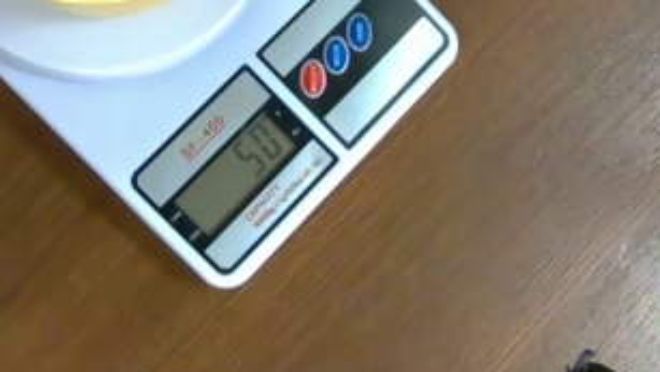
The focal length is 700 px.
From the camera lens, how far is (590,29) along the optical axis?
0.34 metres

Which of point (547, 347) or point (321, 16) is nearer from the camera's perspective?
point (321, 16)

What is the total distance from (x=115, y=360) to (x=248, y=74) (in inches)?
5.10

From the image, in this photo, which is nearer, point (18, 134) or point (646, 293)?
point (18, 134)

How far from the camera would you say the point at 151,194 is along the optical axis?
0.27m

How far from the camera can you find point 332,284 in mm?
303

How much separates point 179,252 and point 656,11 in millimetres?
252

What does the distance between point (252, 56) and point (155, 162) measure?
0.06 m

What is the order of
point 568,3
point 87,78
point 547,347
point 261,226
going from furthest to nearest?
1. point 568,3
2. point 547,347
3. point 261,226
4. point 87,78

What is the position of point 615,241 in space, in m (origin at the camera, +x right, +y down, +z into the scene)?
(0.126, 0.024, 0.330)

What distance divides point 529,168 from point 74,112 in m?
0.20

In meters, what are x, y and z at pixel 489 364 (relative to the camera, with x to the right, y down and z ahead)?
(0.066, 0.075, 0.312)

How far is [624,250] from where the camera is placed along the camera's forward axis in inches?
13.00

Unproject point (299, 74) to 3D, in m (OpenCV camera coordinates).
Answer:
(-0.013, -0.047, 0.291)

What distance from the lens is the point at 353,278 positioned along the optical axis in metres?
0.30

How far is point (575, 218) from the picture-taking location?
1.075 ft

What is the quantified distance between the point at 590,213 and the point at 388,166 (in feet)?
0.31

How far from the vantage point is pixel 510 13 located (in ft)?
1.10

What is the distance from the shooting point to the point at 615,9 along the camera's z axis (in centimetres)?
34.5

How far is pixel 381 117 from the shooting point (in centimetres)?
30.0

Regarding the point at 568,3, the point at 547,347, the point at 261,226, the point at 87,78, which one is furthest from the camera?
the point at 568,3

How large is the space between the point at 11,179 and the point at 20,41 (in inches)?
2.44
